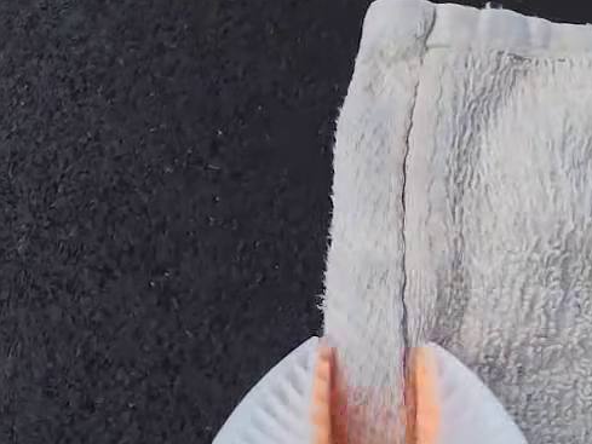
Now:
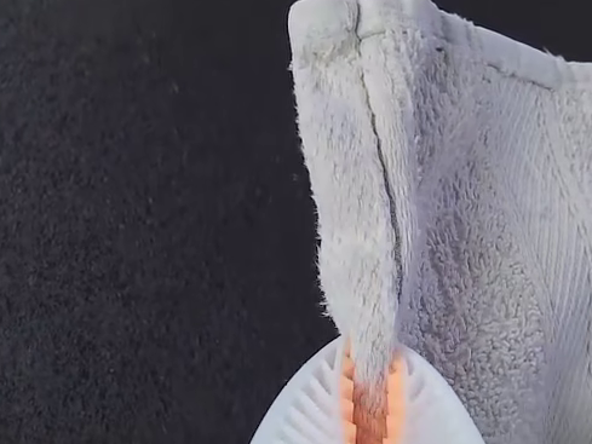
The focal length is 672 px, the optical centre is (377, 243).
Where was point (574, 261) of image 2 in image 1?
out of view
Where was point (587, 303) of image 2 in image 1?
out of view
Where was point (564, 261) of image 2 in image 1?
out of view
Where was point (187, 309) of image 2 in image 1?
[263, 319]
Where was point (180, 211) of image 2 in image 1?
[265, 154]
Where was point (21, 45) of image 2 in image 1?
out of view
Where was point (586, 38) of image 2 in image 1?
out of view
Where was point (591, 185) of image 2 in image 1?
out of view
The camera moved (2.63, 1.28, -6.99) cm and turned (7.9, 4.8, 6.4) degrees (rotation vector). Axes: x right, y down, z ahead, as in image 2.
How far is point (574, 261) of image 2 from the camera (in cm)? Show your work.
Match in image 1: out of view, so can't triangulate
Depth ≈ 15.2 cm
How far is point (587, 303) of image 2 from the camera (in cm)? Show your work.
Match in image 1: out of view, so can't triangulate
Depth ≈ 14.9 cm
